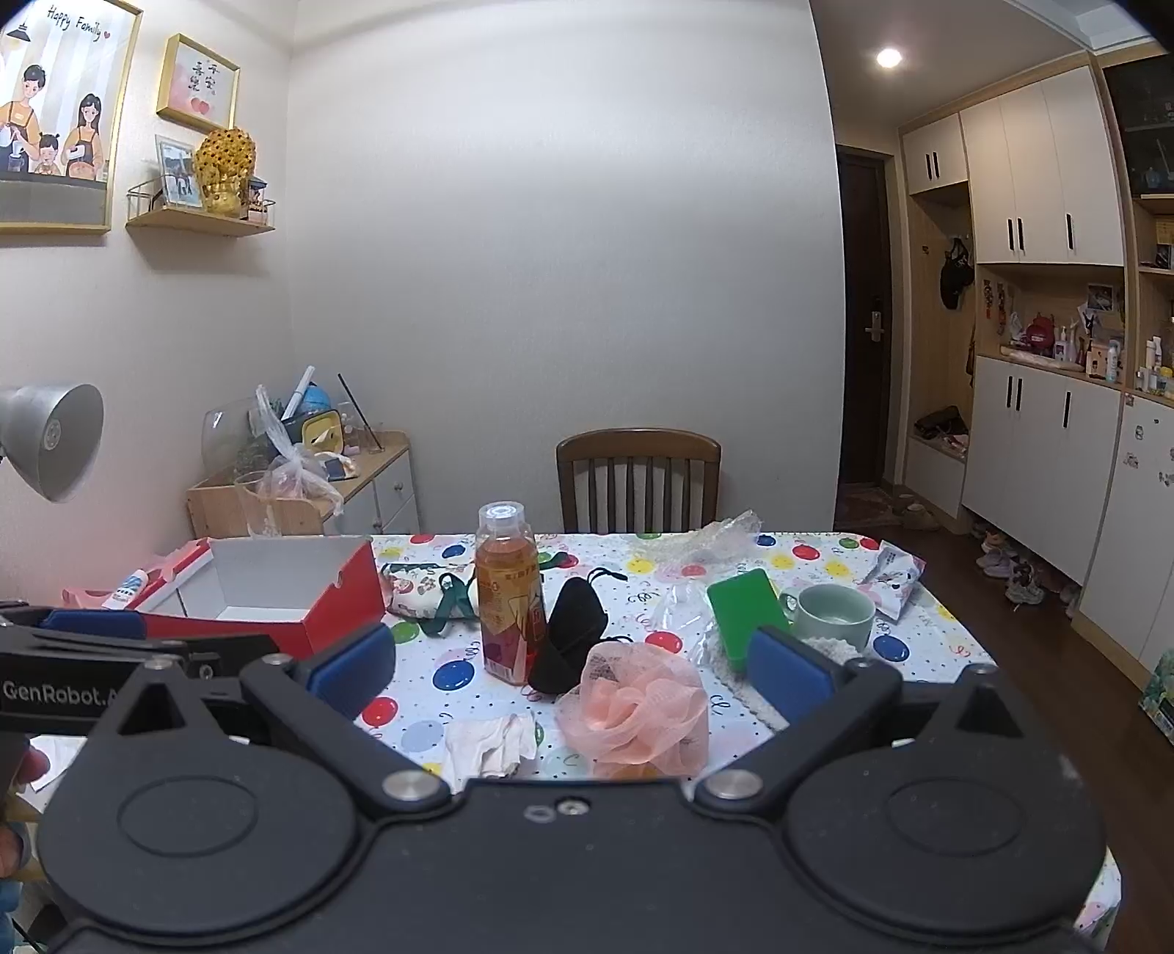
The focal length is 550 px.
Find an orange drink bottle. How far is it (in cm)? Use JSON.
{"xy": [508, 588], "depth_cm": 50.0}
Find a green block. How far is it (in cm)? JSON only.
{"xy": [743, 612], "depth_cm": 52.4}
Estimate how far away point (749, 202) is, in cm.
125.9
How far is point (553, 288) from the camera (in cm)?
135.3
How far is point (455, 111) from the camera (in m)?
1.189
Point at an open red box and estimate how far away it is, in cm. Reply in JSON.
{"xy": [271, 590], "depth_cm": 67.0}
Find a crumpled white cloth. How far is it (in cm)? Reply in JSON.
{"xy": [489, 744], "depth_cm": 42.5}
